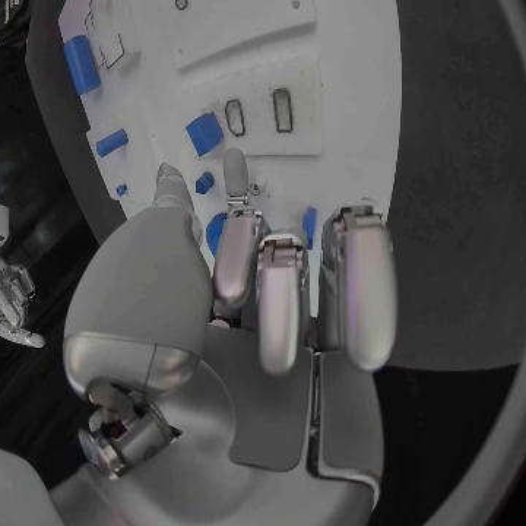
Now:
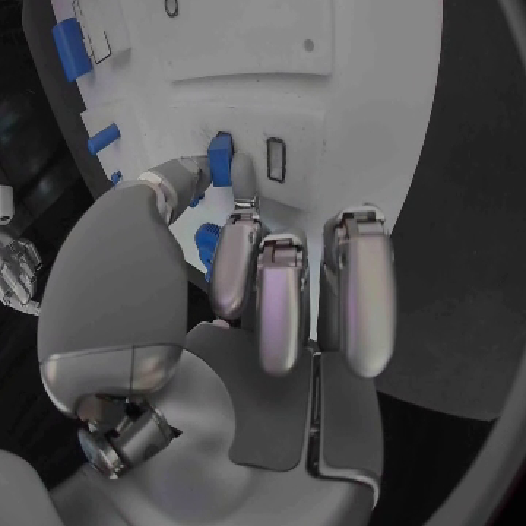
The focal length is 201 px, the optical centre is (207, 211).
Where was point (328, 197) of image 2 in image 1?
[334, 137]
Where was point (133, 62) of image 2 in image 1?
[143, 64]
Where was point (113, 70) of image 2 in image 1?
[121, 78]
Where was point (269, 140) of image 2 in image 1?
[274, 93]
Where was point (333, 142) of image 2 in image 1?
[329, 81]
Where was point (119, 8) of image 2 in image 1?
[130, 17]
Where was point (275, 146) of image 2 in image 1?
[280, 97]
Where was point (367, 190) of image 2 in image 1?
[367, 116]
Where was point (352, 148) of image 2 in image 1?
[346, 81]
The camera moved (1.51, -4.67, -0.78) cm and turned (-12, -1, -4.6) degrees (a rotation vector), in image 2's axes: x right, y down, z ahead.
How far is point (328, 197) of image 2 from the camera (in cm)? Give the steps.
Same point in image 1: (334, 137)
Lens distortion: too large to triangulate
Estimated depth ≈ 10.7 cm
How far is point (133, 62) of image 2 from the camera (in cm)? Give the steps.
Same point in image 1: (143, 64)
Lens distortion: too large to triangulate
Estimated depth ≈ 14.8 cm
